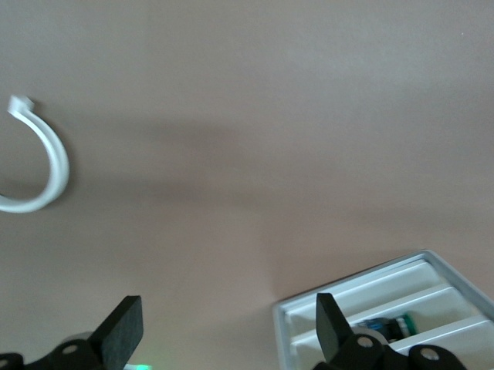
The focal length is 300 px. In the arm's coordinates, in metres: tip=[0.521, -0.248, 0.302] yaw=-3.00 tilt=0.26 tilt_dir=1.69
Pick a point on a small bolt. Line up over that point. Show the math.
Small bolt: at (429, 354)
Going straight down, the gripper lands at: (243, 160)
Error right in the image ≈ 0.069 m
Error up in the image ≈ 0.031 m, after correcting for the viewing angle (in raw pixels, the point is below the landing spot)
Image right, in the arm's axes = (cos(yaw), sin(yaw)) = (cos(-3.00), sin(-3.00)) = (-0.990, -0.141)
Image up, in the arm's axes = (-sin(yaw), cos(yaw)) = (0.141, -0.990)
Move = error right × image right + error up × image up = 0.069 × (-0.990, -0.141) + 0.031 × (0.141, -0.990) = (-0.064, -0.040) m
New position = tip + move = (0.521, -0.248) + (-0.064, -0.040) = (0.457, -0.288) m
Distance to move = √((-0.064)² + (-0.040)²) = 0.075 m
Lined up before moving (within 0.02 m)? 0.075 ≥ 0.02, so no
